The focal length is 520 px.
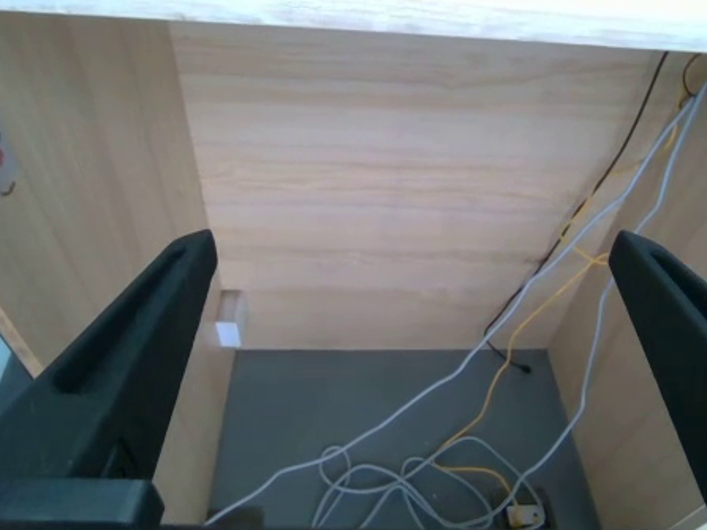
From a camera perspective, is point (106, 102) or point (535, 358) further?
point (535, 358)

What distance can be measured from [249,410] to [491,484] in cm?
49.6

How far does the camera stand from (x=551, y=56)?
27.64 inches

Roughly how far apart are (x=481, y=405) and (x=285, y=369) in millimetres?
419

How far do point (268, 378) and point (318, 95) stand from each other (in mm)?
618

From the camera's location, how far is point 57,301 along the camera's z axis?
424mm

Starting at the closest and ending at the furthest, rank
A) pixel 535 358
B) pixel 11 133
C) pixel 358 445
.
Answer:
pixel 11 133 → pixel 358 445 → pixel 535 358

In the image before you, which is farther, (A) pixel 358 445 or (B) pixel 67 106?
(A) pixel 358 445

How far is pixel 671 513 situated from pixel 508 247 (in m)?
0.489

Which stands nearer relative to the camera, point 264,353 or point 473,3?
point 473,3

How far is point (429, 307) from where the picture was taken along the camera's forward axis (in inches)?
42.04

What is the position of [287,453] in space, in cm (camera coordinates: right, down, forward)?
(-12.7, 36.5, 102.0)

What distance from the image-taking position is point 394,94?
0.729 metres

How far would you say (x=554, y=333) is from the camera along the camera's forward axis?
113.9 centimetres

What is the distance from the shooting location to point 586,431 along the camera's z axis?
1.018m

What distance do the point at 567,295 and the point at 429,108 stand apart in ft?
1.728

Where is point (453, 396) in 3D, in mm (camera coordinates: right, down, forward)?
(210, 280, 1102)

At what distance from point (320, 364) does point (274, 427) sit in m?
0.161

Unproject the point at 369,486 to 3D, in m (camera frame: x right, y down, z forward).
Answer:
(0.030, 0.420, 0.988)

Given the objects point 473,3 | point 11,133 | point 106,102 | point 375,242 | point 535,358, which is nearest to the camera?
point 473,3

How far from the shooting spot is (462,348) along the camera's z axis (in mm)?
1177

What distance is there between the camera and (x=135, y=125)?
0.558 meters

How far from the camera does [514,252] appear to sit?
0.963m
